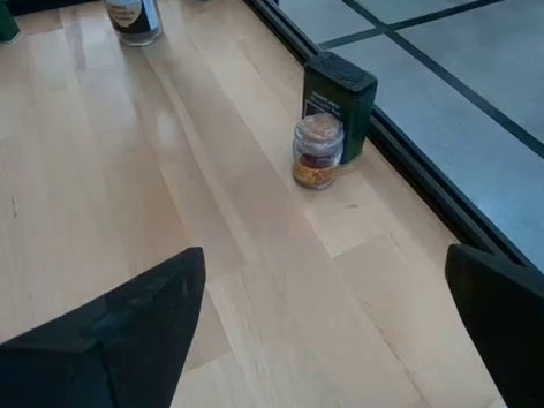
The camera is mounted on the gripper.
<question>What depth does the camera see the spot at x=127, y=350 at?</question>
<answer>Roughly 6.8 cm</answer>
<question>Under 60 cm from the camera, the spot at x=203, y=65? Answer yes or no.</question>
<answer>Yes</answer>
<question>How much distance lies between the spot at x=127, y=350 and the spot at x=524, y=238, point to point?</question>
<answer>Roughly 152.2 cm</answer>
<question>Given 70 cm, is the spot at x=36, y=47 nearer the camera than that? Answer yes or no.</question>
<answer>Yes</answer>
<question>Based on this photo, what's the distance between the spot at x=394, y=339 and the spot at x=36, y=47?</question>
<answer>Roughly 52.0 cm</answer>
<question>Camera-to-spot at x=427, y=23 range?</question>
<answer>Roughly 219.4 cm</answer>
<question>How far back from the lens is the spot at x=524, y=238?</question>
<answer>Roughly 127.7 cm</answer>
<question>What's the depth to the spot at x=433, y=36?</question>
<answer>Roughly 211.3 cm</answer>
